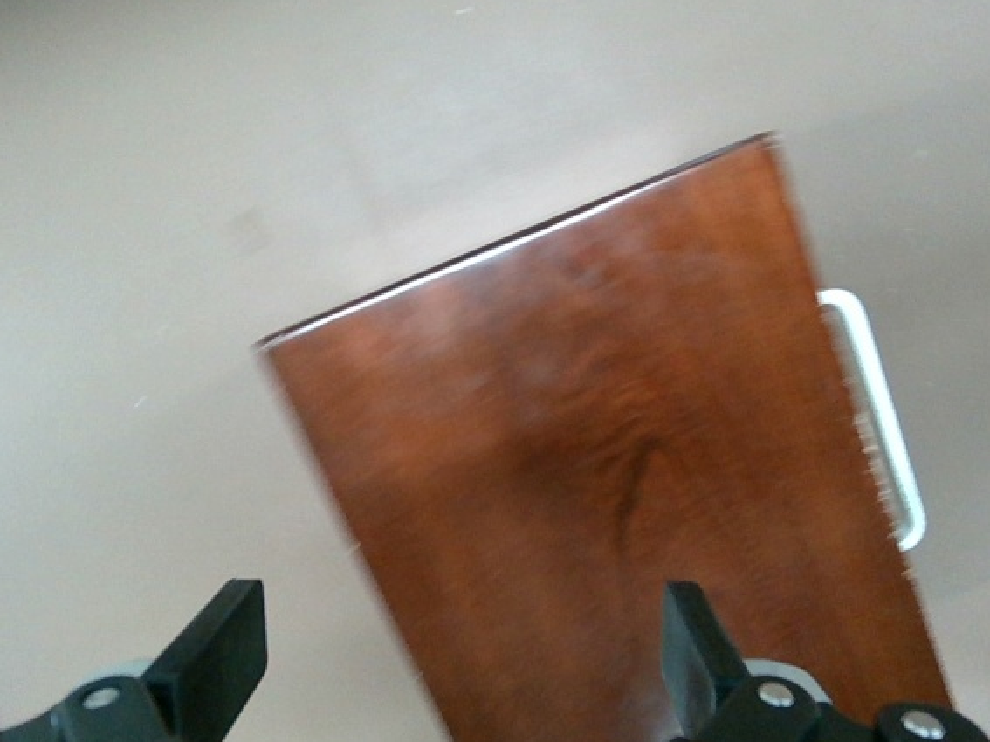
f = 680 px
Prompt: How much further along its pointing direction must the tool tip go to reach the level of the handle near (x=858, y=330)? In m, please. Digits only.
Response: 0.213

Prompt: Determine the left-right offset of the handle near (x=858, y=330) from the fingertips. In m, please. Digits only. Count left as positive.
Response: -0.203

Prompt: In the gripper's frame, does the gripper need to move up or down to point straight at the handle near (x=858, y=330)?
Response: up

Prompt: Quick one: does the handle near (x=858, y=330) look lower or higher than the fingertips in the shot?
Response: higher

